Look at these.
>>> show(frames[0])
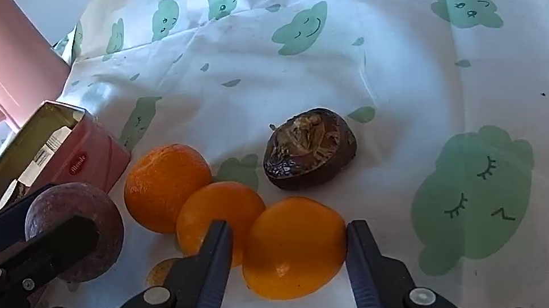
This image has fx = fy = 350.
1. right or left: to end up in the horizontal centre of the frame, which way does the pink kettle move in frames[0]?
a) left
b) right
b
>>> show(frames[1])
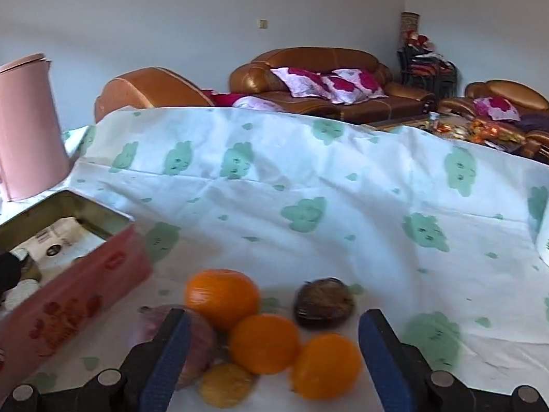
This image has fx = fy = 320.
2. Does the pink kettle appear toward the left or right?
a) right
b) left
b
